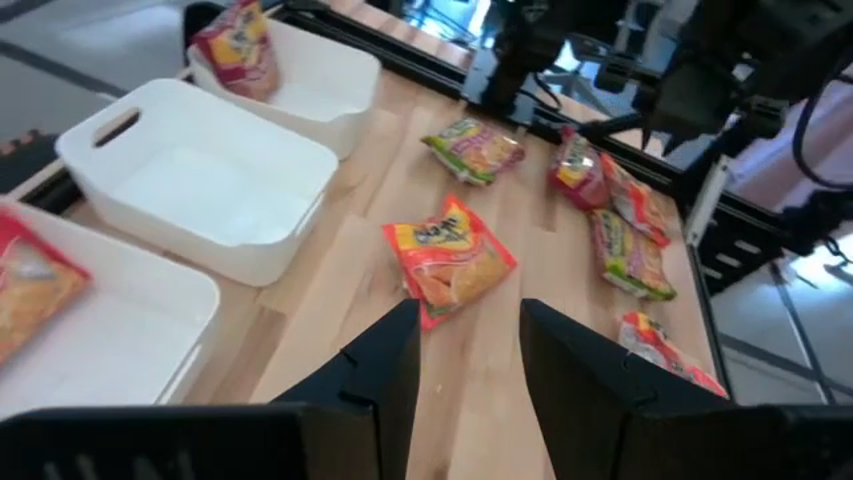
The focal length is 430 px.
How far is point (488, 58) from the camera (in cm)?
79.4
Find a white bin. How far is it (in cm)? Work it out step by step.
Position in the image: (203, 179)
Edges: (157, 244), (222, 101)
Span in the image = √((222 - 157)² + (244 - 101)²) = 157 px
Physical span ≈ 15.3 cm
Distance from the camera = focal length · physical span / span in the image = 430 · 15.3 / 157 = 41.9 cm
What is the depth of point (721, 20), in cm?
36.2
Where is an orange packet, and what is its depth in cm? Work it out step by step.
Position in the image: (457, 262)
Edges: (433, 219), (472, 301)
Span in the image = √((472 - 433)² + (301 - 219)²) = 91 px
Physical span ≈ 10.1 cm
Distance from the camera = focal length · physical span / span in the image = 430 · 10.1 / 91 = 47.7 cm
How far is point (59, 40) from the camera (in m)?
1.554
